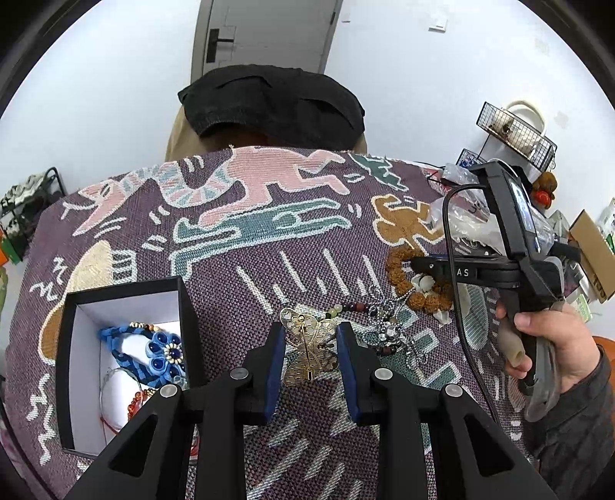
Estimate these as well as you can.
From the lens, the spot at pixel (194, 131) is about 40 cm away.
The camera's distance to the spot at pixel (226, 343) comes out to 18 cm.
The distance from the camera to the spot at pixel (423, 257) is 25 cm.
